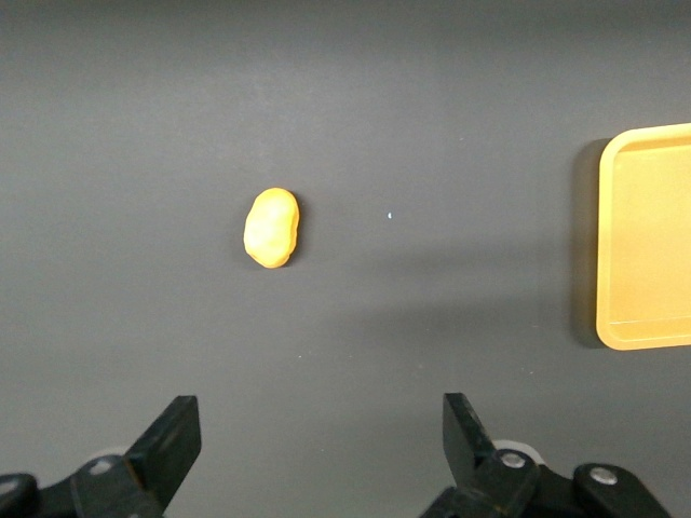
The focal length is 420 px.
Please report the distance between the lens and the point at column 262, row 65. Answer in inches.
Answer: 18.8 inches
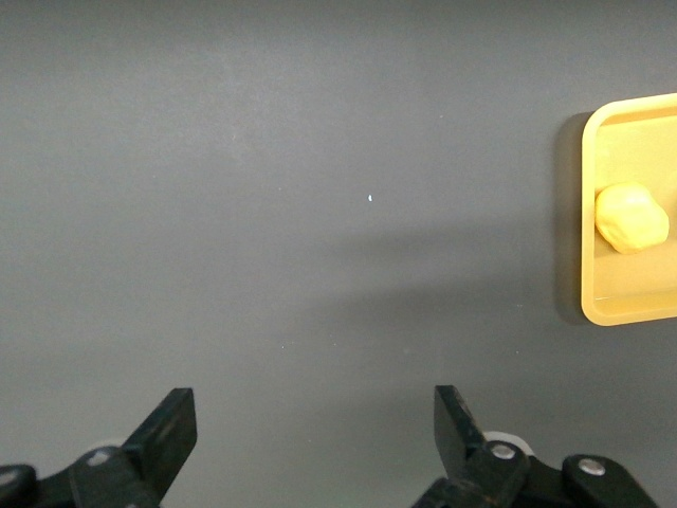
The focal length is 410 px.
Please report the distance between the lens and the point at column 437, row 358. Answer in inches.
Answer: 21.1 inches
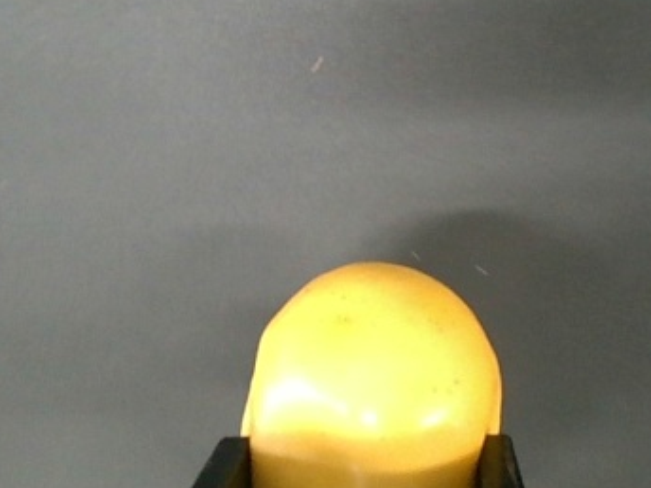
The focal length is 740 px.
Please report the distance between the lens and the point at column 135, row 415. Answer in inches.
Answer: 9.8 inches
